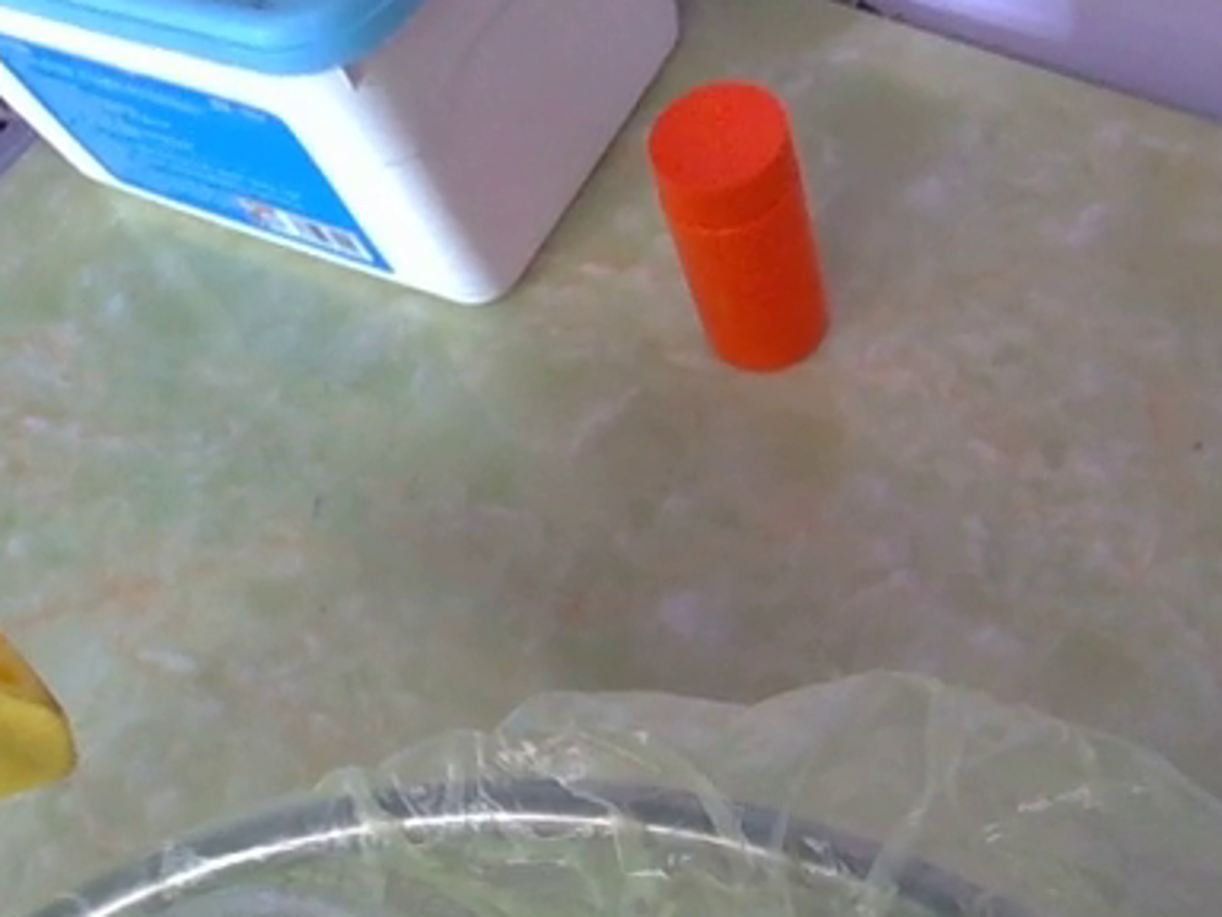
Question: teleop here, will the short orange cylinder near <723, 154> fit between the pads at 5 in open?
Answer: yes

